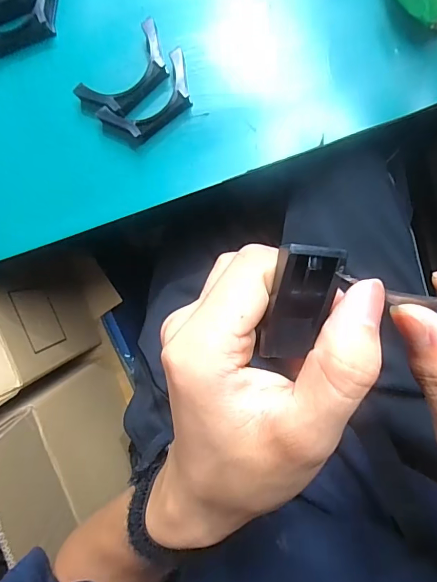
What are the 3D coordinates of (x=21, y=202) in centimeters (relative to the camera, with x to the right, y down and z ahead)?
(-19.0, -8.6, 39.3)

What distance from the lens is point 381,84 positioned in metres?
0.362

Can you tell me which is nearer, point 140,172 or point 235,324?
point 235,324

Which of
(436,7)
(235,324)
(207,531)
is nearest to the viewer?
(235,324)

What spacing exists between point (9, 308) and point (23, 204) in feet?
0.603

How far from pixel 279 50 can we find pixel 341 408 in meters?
0.358

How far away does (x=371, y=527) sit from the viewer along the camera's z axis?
331 mm

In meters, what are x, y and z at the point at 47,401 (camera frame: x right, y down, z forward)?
(-0.213, 0.138, 0.511)

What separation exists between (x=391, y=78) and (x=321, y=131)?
74mm

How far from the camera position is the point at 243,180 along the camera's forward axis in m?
0.518

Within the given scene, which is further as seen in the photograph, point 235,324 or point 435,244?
point 435,244

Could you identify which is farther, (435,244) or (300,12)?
(435,244)

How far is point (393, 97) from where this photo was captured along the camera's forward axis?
360 mm

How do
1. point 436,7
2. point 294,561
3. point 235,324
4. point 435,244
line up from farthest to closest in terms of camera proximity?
point 435,244, point 436,7, point 294,561, point 235,324

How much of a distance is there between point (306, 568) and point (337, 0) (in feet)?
1.513

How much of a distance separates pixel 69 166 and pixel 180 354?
0.318 meters

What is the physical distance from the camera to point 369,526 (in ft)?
1.085

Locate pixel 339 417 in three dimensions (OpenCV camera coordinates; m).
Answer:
(0.039, 0.041, 0.132)

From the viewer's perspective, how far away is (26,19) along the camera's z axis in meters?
0.362

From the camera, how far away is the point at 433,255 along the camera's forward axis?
0.888 metres

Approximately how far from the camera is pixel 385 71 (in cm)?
36.3

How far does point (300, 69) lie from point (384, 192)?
14.7 centimetres

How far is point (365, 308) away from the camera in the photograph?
133mm
